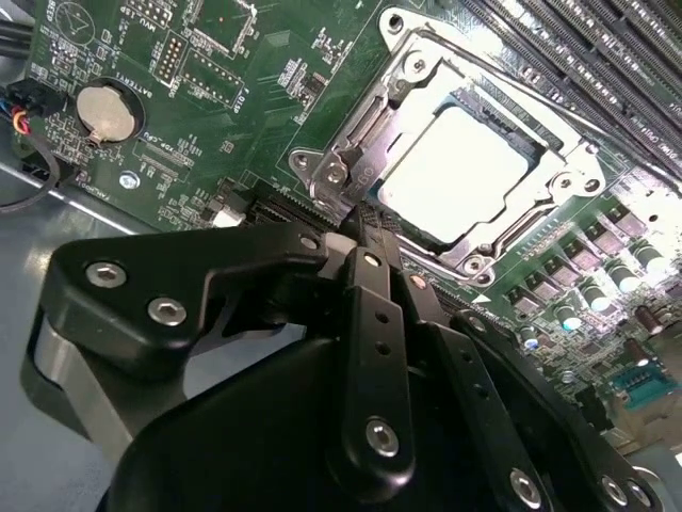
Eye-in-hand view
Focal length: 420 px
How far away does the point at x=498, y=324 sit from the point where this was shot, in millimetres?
199
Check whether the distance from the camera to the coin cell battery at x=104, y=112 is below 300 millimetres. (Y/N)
Y.
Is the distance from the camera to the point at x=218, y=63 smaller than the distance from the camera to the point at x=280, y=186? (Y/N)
Y.
